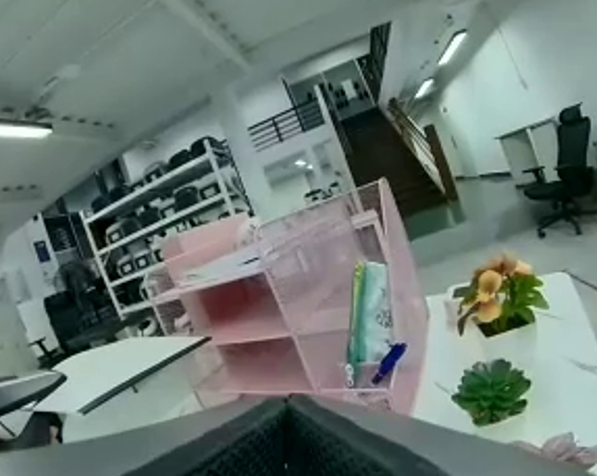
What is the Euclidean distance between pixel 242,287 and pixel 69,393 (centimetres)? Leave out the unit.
37.9
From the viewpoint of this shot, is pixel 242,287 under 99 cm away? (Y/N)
Y
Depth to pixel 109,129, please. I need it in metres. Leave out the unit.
3.374
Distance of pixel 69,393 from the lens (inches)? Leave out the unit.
8.8
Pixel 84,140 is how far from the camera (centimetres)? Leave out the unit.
305.5
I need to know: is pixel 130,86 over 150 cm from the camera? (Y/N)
Y
